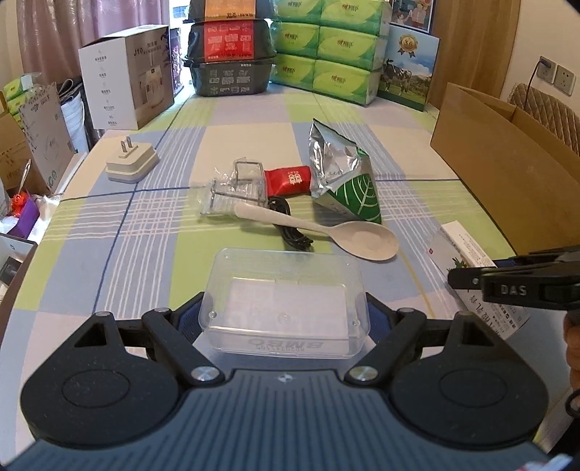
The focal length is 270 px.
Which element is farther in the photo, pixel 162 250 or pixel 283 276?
pixel 162 250

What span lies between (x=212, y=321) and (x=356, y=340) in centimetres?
6.6

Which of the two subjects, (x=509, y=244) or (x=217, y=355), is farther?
(x=509, y=244)

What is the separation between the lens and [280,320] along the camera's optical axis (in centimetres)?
12.1

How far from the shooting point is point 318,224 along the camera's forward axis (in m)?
0.253

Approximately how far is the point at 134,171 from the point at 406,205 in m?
0.347

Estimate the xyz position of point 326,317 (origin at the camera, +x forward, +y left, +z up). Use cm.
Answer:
(12.1, -1.9, -4.1)

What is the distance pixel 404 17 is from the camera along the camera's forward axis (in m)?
0.457

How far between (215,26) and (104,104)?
26.7 cm

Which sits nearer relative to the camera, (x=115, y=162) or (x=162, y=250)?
(x=162, y=250)

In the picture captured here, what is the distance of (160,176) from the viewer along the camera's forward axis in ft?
1.065

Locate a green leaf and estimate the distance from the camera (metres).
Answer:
(344, 178), 0.264 metres

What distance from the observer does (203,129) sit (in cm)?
42.1

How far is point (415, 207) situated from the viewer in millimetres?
310

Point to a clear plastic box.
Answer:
(286, 301)

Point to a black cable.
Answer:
[290, 232]

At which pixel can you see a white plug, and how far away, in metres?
(132, 165), 0.300 metres

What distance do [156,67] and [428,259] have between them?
1.762ft

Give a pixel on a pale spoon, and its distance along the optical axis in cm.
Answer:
(326, 232), 25.4 cm

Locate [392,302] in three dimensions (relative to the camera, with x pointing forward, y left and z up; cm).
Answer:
(21.3, -9.2, -6.1)

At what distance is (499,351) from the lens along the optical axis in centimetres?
5.5

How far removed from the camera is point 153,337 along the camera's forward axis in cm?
7.6

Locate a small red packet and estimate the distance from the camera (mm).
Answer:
[288, 179], 302 mm
